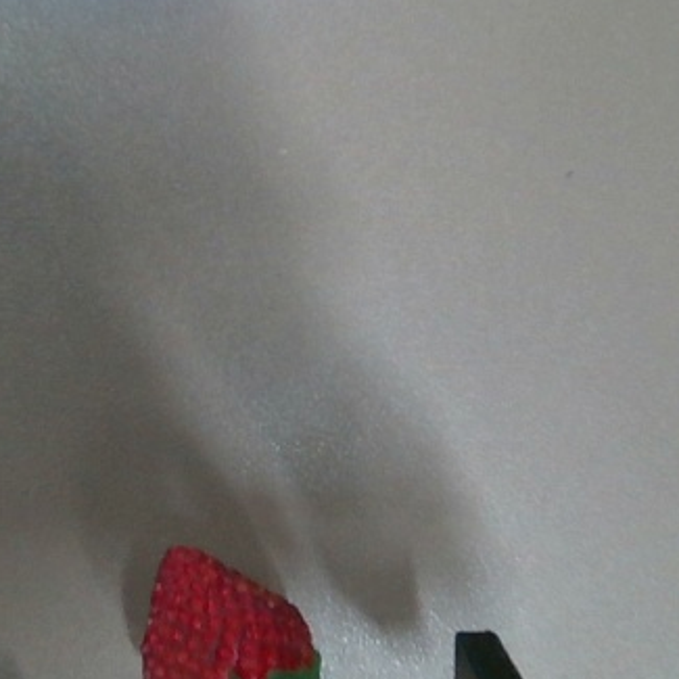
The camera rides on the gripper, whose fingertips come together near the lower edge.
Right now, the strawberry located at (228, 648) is 0.031 m from the gripper tips.
